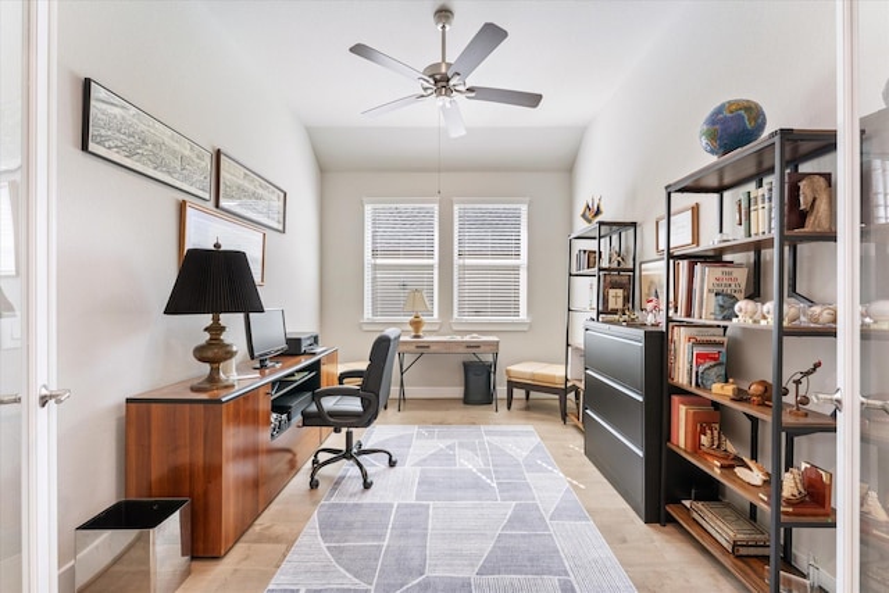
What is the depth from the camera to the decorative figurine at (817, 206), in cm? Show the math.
Edges: (815, 174), (816, 231)
Physical size across the view: about 20.8 cm
Apparent size = sqrt((816 - 815)^2 + (231 - 174)^2) = 57 px
Focal length: about 420 px
Distance = focal length * physical size / apparent size = 420 * 20.8 / 57 = 153.3 cm
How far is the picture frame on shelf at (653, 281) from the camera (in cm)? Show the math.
Edges: (660, 257), (661, 309)
Physical size across the view: about 40.6 cm
Apparent size = sqrt((661 - 660)^2 + (309 - 257)^2) = 52 px
Distance = focal length * physical size / apparent size = 420 * 40.6 / 52 = 327.9 cm
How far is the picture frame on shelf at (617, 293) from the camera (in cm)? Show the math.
Edges: (616, 272), (616, 313)
Physical size across the view: about 34.4 cm
Apparent size = 313 - 272 = 41 px
Distance = focal length * physical size / apparent size = 420 * 34.4 / 41 = 352.4 cm
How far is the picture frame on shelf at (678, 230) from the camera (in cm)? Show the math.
Edges: (698, 203), (657, 254)
Physical size across the view: about 41.1 cm
Apparent size = sqrt((698 - 657)^2 + (254 - 203)^2) = 65 px
Distance = focal length * physical size / apparent size = 420 * 41.1 / 65 = 265.6 cm
